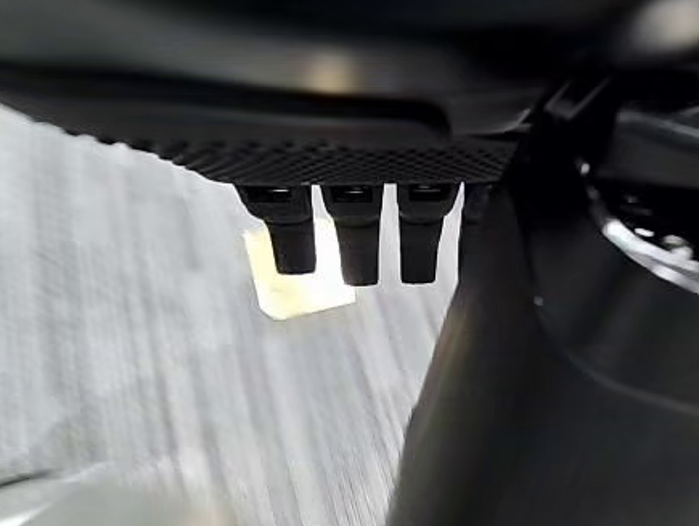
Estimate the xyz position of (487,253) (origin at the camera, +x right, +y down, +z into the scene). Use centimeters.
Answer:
(2.3, -0.2, 7.9)

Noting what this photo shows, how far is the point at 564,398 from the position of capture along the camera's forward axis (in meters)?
0.07

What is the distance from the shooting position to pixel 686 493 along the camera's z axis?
0.224 feet

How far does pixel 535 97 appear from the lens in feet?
0.19

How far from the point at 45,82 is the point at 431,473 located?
88 mm

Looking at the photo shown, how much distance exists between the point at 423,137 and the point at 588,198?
0.079 ft

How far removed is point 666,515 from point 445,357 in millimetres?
42

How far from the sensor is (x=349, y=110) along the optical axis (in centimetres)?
6.2

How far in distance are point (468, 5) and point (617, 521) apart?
77 millimetres

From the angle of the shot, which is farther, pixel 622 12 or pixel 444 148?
pixel 444 148

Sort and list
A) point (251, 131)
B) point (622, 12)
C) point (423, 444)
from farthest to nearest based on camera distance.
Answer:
point (423, 444) > point (251, 131) > point (622, 12)

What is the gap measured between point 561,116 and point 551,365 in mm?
34

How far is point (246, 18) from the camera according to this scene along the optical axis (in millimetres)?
54

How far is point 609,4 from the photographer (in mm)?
47

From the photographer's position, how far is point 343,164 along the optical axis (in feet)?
0.28

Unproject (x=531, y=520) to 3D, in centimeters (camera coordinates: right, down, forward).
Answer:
(3.0, 4.2, 7.9)

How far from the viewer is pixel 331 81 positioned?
0.190ft

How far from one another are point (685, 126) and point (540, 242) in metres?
0.02

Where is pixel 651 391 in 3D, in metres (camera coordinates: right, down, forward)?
(0.038, 0.016, 0.058)

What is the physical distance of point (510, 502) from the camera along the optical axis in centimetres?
8.0

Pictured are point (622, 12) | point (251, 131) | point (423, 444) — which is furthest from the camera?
point (423, 444)

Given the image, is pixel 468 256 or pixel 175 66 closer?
pixel 175 66

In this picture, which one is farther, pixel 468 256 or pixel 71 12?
pixel 468 256
